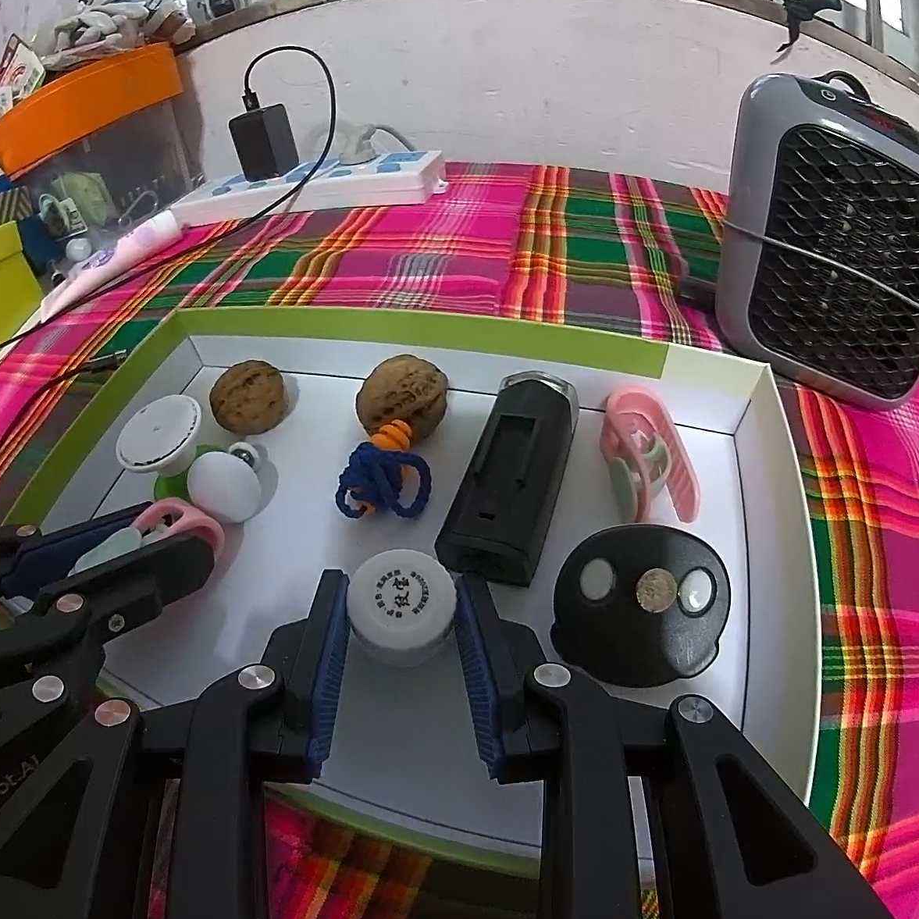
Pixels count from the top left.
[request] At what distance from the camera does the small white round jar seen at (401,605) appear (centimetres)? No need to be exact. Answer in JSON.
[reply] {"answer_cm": 11}
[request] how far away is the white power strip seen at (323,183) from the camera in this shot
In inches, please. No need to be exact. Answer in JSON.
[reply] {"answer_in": 13}
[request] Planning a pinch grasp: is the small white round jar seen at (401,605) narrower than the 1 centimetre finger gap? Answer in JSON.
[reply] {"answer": false}
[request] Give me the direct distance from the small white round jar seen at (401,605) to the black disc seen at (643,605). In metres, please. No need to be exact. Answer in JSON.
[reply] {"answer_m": 0.06}
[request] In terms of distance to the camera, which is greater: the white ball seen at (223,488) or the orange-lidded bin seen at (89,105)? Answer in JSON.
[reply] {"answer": "orange-lidded bin"}
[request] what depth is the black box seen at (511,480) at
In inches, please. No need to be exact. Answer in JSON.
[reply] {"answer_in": 5}
